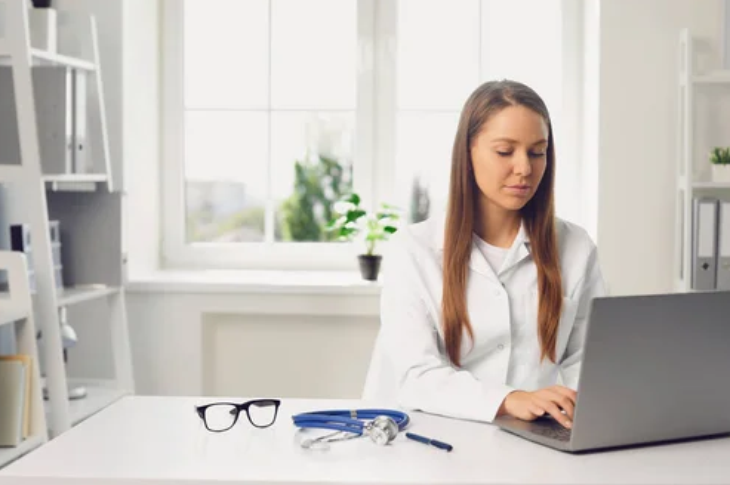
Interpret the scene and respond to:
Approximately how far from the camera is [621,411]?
1694 mm

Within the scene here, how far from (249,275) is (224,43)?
86 cm

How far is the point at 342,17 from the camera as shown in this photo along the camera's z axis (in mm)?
4248

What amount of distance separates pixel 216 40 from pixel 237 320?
3.46 feet

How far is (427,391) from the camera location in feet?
6.55

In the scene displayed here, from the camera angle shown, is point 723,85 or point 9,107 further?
point 723,85

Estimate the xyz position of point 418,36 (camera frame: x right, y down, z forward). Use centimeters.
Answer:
(19, -74, 423)

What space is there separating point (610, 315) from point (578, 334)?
2.03 ft

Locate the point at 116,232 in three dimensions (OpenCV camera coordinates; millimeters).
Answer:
(-754, -29, 3546)

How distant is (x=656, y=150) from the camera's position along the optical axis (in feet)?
12.5

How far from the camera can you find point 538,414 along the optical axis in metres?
1.85

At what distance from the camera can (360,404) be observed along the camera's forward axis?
2.03m

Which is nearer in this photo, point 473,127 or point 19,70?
point 473,127

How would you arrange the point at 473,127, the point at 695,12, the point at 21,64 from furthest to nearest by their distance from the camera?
1. the point at 695,12
2. the point at 21,64
3. the point at 473,127

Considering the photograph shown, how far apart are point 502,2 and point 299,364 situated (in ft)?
4.88

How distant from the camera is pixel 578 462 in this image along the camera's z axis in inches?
65.5

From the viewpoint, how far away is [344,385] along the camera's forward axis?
3955 millimetres

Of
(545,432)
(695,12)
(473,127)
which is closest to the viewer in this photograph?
(545,432)

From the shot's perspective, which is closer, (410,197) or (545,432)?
(545,432)

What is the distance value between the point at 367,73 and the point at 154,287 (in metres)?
1.09

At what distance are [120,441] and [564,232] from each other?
96 centimetres

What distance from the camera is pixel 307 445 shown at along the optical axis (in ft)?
5.69

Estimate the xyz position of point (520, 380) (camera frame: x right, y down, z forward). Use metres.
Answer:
(0.29, 0.25, 2.16)
